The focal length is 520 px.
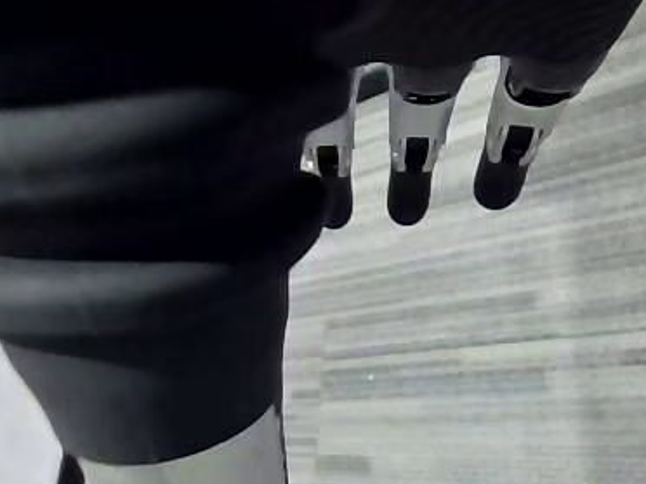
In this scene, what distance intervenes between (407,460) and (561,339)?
25.1 cm

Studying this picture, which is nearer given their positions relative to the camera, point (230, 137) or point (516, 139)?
point (230, 137)

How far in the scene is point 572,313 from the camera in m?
0.627

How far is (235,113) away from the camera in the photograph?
0.161ft

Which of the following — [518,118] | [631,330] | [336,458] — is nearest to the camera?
[518,118]

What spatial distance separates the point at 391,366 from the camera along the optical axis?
74.1 centimetres

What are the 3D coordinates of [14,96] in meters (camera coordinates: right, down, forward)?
(-0.027, -0.012, 0.048)

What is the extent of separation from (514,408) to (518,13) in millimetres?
625

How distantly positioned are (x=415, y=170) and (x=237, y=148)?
135mm

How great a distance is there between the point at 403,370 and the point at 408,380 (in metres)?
0.018

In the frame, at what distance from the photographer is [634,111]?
699 mm

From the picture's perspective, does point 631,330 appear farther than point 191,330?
Yes

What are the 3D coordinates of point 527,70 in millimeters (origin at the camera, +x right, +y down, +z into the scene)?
(39, -32, 104)

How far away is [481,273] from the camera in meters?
0.724

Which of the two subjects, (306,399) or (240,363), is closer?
(240,363)

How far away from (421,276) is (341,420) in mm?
247

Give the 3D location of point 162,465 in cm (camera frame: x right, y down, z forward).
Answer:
(-1.9, 2.6, 5.8)

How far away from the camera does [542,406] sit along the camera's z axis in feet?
1.949

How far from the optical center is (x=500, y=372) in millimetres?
642

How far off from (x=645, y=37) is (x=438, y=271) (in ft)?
1.351

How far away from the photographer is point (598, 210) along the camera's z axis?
667mm

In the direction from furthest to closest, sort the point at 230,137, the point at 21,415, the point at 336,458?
1. the point at 21,415
2. the point at 336,458
3. the point at 230,137

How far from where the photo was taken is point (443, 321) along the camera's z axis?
72.4cm
